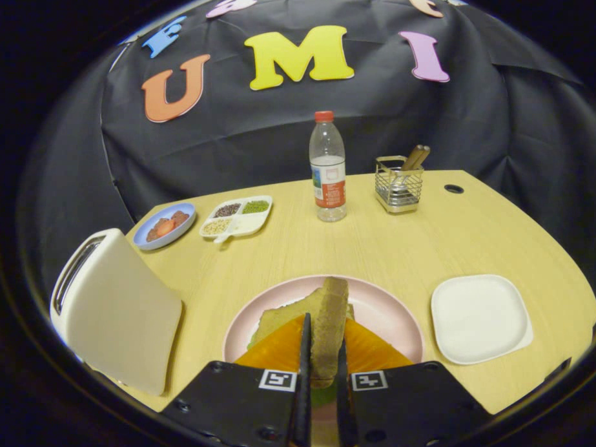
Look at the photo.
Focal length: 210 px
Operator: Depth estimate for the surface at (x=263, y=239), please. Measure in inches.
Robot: approximately 15.3 in
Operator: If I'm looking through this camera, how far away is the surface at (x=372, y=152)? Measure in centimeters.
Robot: approximately 68.0 cm
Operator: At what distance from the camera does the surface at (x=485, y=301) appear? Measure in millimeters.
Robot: approximately 167 mm
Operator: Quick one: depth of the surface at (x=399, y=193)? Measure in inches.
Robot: approximately 14.8 in
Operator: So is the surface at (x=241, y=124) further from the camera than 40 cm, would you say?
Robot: yes
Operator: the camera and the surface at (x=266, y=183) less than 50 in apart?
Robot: yes
